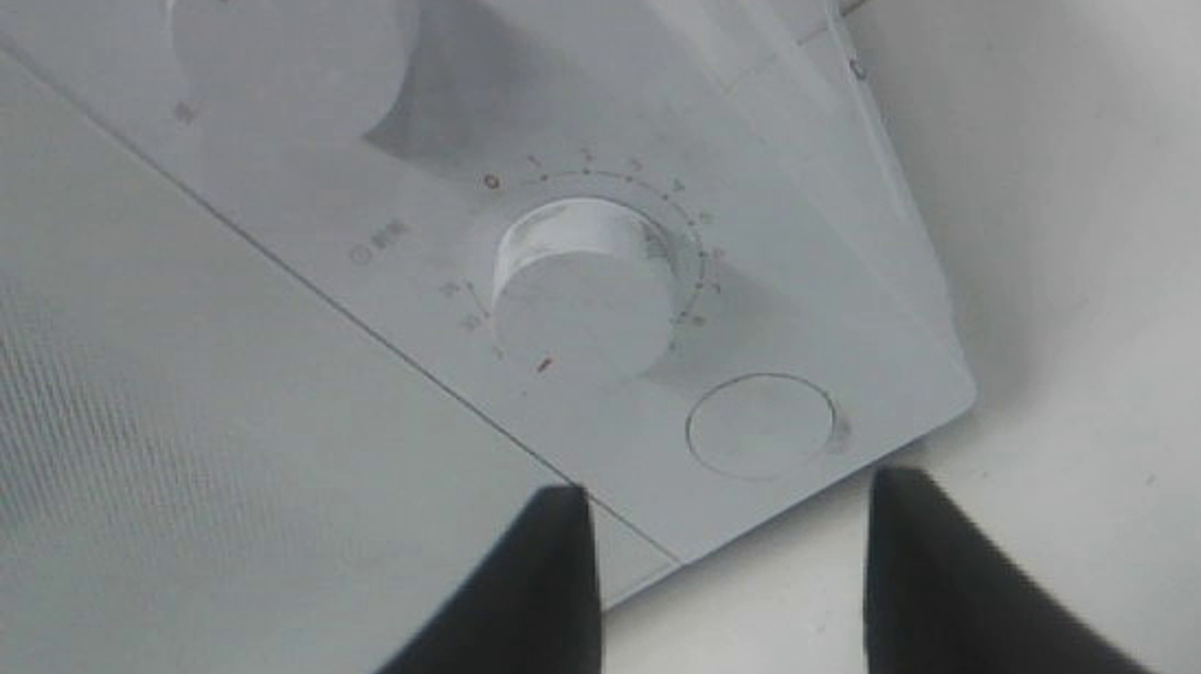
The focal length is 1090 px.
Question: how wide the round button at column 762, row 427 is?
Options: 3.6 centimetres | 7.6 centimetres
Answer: 3.6 centimetres

